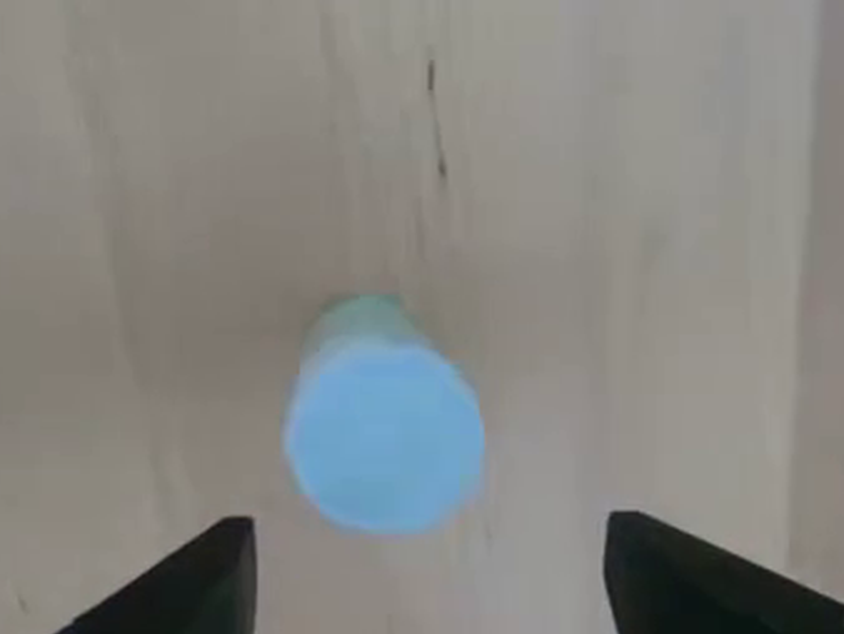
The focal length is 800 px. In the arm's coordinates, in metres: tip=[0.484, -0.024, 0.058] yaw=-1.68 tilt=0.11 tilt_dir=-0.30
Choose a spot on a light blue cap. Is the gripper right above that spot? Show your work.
Light blue cap: pixel (385, 440)
Going straight down, the gripper lands at: (408, 431)
Offset right in the image ≈ -0.008 m
Offset up in the image ≈ 0.015 m
Image right, in the arm's axes = (cos(yaw), sin(yaw)) = (cos(-1.68), sin(-1.68)) = (-0.109, -0.994)
Image up, in the arm's axes = (-sin(yaw), cos(yaw)) = (0.994, -0.109)
Move = offset right · image right + offset up · image up = -0.008 · (-0.109, -0.994) + 0.015 · (0.994, -0.109) = (0.016, 0.006) m
New position = tip + move = (0.484, -0.024) + (0.016, 0.006) = (0.500, -0.018) m
Distance to move = √(0.016² + 0.006²) = 0.017 m
Lined up (within 0.02 m)? 0.017 < 0.02, so yes
